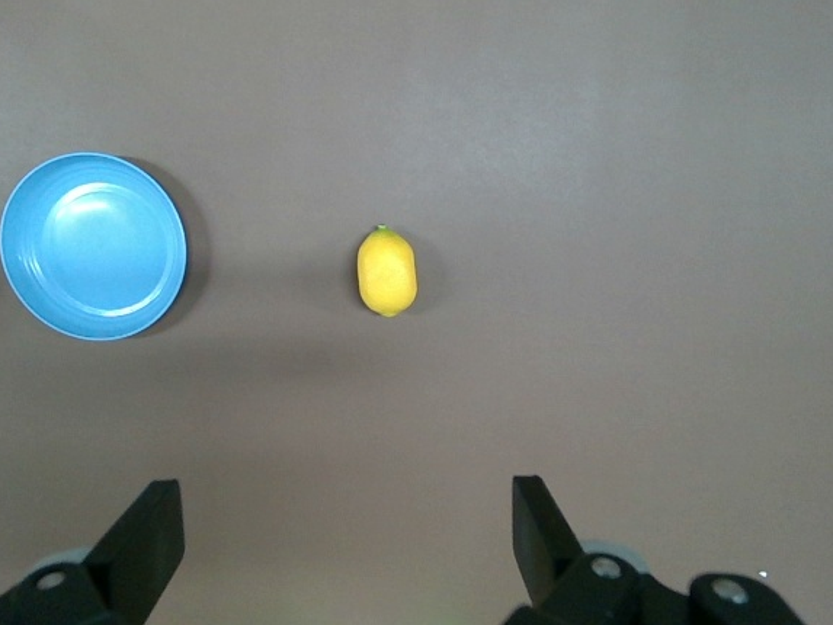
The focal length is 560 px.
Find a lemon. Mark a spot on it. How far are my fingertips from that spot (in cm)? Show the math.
Where the fingertips would meet: at (348, 484), depth ≈ 16.4 cm
Lemon: at (387, 276), depth ≈ 54.1 cm
Ahead = object depth - fingertip depth = 54.1 - 16.4 = 37.7 cm
Right of the fingertips ≈ 1.2 cm
Down from the fingertips ≈ -6.3 cm
Total distance = √(ahead² + right² + down²) = √(37.7² + 1.2² + (-6.3)²) = 38.2 cm
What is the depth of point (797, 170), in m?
0.58
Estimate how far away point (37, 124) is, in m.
0.59
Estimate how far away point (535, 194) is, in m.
0.59
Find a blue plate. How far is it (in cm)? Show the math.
Pixel: (93, 234)
Edge pixels: (93, 153), (93, 339)
Span in pixels = 339 - 153 = 186 px
True span ≈ 19.7 cm
Distance from the camera = focal length · true span / span in pixels = 560 · 19.7 / 186 = 59.3 cm
